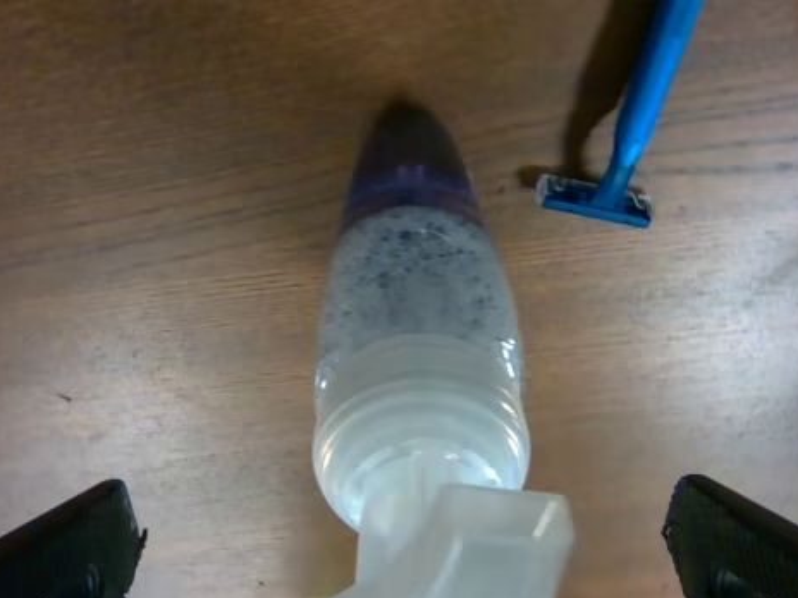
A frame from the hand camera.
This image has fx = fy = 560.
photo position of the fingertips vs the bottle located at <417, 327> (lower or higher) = lower
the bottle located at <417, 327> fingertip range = 0.03 m
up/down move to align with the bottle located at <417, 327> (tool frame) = up by 0.02 m
